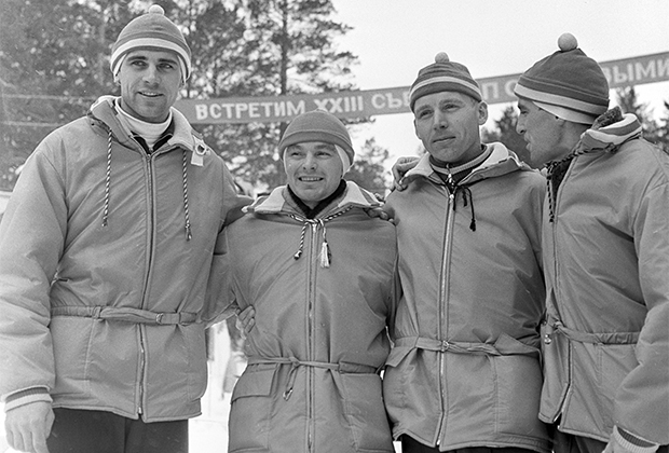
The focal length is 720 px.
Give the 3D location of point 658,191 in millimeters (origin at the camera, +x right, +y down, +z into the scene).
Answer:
(782, -85, 1741)

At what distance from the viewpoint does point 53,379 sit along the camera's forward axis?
76.7 inches

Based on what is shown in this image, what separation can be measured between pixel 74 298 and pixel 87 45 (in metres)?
6.49

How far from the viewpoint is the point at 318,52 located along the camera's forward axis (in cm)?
926

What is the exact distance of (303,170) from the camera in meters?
2.32

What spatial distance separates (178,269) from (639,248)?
4.24 feet

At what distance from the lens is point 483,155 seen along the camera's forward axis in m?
2.26

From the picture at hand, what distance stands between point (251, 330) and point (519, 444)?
2.87 feet

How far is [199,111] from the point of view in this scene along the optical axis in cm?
819

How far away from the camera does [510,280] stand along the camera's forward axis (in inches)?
84.0

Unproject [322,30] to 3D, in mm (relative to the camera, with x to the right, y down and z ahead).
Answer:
(-164, -2583, 9523)

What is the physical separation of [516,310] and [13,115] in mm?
6393

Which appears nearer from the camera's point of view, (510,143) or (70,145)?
(70,145)

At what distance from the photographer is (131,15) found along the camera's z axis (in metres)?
8.47

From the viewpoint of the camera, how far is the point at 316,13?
9570mm

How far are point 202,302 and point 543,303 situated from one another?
106cm

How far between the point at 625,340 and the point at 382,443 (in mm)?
759

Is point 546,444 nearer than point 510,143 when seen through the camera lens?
Yes

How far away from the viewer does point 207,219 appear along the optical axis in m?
2.30

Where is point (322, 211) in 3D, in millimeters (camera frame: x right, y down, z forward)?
(-40, -47, 2326)
